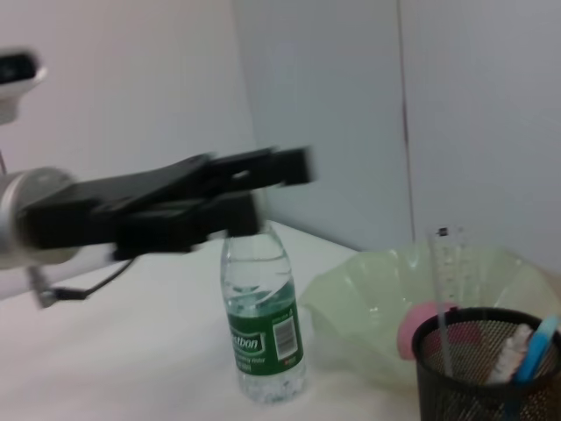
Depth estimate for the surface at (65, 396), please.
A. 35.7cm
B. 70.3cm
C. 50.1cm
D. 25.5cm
C. 50.1cm
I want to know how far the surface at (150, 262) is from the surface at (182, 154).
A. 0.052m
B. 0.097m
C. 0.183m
C. 0.183m
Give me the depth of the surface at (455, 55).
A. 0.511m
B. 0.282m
A. 0.511m
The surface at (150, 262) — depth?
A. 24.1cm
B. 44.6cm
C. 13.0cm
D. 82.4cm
D. 82.4cm
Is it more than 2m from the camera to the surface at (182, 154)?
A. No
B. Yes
A. No
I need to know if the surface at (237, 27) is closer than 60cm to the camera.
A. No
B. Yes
A. No
